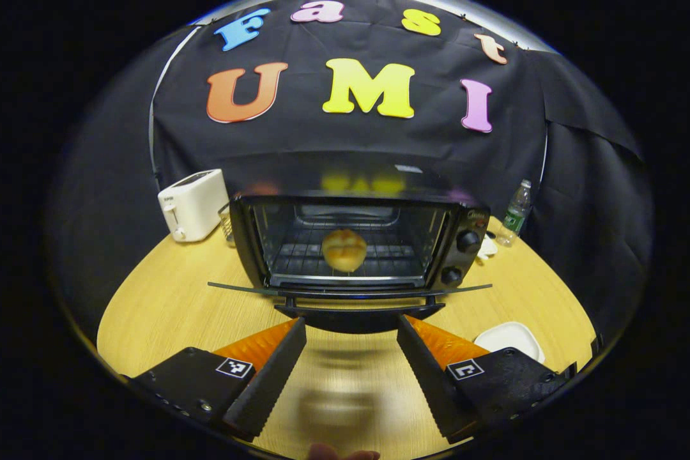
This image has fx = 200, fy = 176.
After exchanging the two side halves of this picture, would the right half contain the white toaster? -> yes
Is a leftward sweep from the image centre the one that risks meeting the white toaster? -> yes
